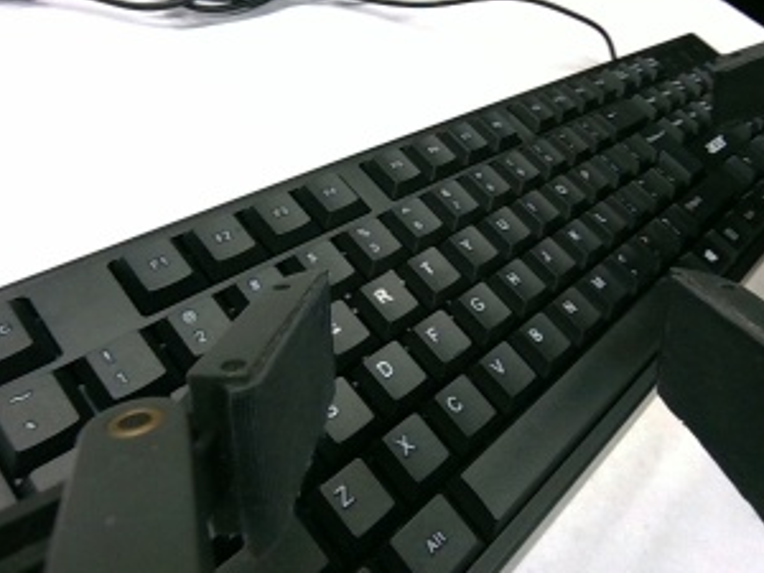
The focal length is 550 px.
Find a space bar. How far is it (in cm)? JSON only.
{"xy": [502, 477], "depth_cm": 14.4}
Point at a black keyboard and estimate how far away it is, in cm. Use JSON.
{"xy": [495, 230], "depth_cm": 19.5}
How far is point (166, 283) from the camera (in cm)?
14.3
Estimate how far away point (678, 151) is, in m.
0.271
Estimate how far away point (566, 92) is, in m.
0.269
